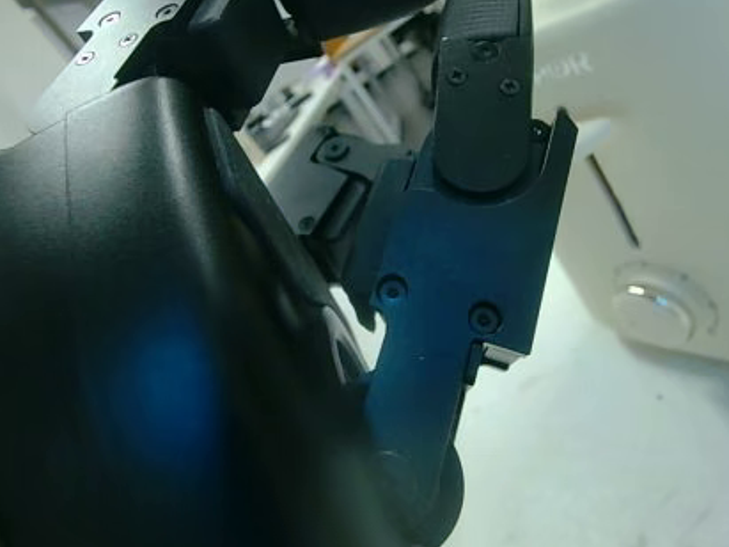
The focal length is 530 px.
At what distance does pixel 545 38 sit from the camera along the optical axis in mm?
165

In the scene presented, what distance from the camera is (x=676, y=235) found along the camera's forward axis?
184 millimetres

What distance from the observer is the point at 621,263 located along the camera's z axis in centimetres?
21.3

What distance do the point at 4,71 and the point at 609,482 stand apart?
2.177 m

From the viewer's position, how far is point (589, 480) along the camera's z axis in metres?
0.227

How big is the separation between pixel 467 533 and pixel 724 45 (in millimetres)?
212

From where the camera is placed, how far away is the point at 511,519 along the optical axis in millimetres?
236

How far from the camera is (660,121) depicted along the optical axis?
159 mm

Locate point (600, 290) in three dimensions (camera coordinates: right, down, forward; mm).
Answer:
(105, 7, 236)

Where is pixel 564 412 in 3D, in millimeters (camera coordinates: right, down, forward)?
(95, 66, 257)

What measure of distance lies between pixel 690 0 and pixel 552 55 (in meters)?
0.042

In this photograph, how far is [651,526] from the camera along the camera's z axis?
0.199m

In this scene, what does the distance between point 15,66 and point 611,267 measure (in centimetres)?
219.7

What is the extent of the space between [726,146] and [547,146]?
0.133 meters

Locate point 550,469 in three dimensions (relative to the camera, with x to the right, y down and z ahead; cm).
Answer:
(8.2, 8.6, 24.1)

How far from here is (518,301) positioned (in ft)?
0.181

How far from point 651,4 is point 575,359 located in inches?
7.20

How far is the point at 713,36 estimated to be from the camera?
0.452 ft
